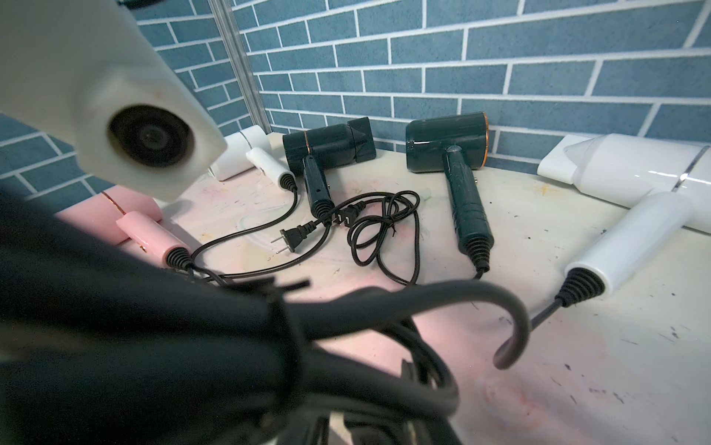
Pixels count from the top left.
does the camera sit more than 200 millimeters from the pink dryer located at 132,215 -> Yes
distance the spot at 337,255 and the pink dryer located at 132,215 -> 291 millimeters
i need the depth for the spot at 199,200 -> 434 millimeters
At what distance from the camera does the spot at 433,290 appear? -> 75 millimeters
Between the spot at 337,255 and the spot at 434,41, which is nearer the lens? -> The spot at 337,255
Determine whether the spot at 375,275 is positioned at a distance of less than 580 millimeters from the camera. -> Yes
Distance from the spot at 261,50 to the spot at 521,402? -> 737 millimeters
